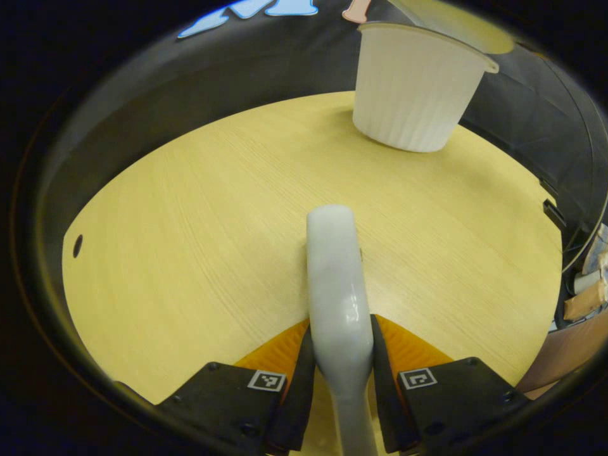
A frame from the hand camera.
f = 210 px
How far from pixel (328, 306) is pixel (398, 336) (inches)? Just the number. 1.9
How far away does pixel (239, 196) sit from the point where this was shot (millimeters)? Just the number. 213
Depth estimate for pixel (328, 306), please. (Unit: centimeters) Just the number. 10.7
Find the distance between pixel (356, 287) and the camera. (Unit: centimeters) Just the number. 11.2
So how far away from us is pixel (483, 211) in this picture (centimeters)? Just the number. 18.3
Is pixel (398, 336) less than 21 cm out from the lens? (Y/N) Y
